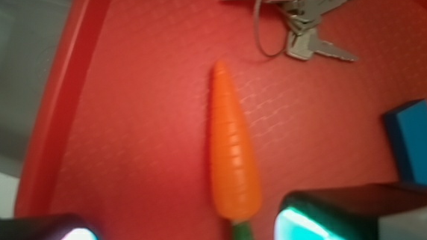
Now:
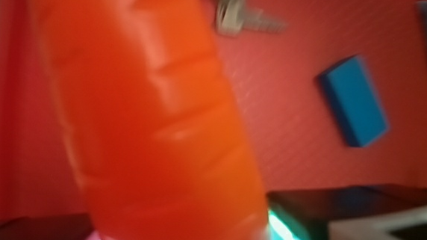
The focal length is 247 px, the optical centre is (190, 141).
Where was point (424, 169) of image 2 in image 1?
out of view
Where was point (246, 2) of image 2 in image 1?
[318, 32]
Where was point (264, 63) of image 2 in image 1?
[330, 95]
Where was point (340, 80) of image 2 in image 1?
[406, 121]
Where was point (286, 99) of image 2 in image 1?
[348, 133]
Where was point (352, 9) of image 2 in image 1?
[420, 52]
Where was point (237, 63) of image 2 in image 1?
[302, 91]
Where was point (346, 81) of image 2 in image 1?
[412, 122]
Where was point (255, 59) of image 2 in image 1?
[321, 89]
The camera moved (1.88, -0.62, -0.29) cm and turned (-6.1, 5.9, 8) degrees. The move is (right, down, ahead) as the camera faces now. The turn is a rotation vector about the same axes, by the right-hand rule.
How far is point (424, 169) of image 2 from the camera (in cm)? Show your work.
Same point in image 1: out of view, so can't triangulate
Depth by eye ≈ 19.1 cm
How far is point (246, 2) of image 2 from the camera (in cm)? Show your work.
Same point in image 1: (318, 32)
Lens distortion: too large to triangulate
Depth by eye ≈ 15.4 cm
